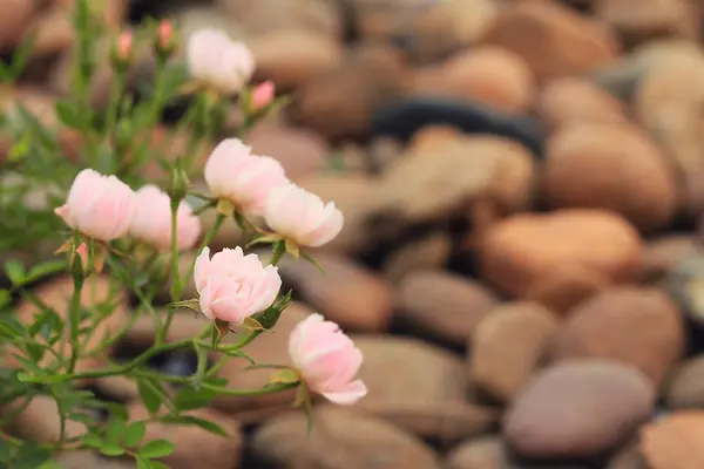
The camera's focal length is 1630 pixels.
> need width of the green stem @ (133, 362)
A rough figure will do.
3 mm.
> How long is the pink rose @ (326, 360) at its longest point? A rough figure will do.
34 mm.
> What distance is the green leaf @ (194, 422) from the camera at? A rough figure will do.
627 mm.
> Okay, and how long is the green leaf @ (194, 422)? A rough figure will do.
26 mm.
> What's the spatial distance between the green leaf @ (194, 422) and the pink rose @ (326, 360)? A rough figure will do.
80 mm.
